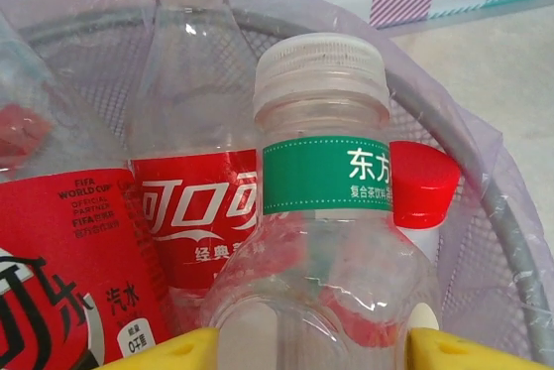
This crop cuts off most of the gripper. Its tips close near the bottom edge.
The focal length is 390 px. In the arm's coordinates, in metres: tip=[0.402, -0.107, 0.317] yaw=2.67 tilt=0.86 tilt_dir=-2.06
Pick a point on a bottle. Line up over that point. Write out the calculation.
Bottle: at (344, 303)
Going straight down, the gripper lands at: (314, 352)
Offset right in the picture ≈ 0.007 m
Offset up in the picture ≈ 0.009 m
Picture right, in the arm's axes = (cos(yaw), sin(yaw)) = (cos(2.67), sin(2.67)) = (-0.891, 0.454)
Picture up, in the arm's axes = (-sin(yaw), cos(yaw)) = (-0.454, -0.891)
Move = offset right × picture right + offset up × picture up = 0.007 × (-0.891, 0.454) + 0.009 × (-0.454, -0.891) = (-0.010, -0.005) m
Goal = tip + move = (0.402, -0.107) + (-0.010, -0.005) = (0.392, -0.112) m
Distance to move = √((-0.010)² + (-0.005)²) = 0.011 m
Lined up before moving (within 0.02 m)? 0.011 < 0.02, so yes
